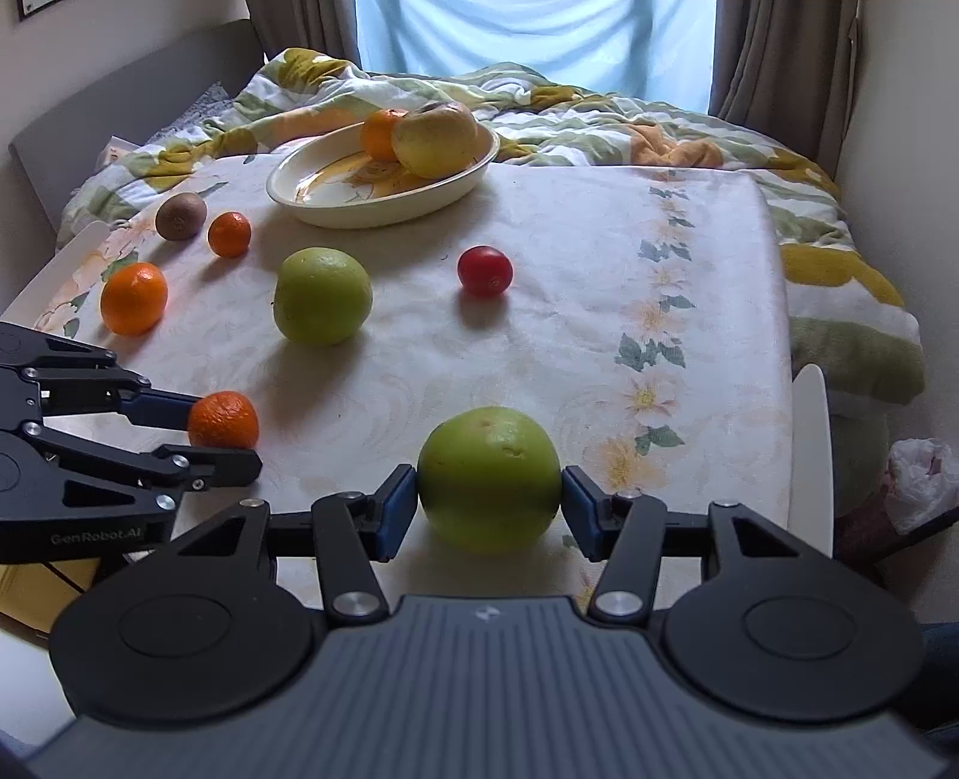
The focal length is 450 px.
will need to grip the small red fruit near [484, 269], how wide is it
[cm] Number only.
3.1
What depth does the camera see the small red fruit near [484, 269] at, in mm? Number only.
242
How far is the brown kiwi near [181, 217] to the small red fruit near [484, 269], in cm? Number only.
29.3
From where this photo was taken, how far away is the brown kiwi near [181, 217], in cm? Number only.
31.7
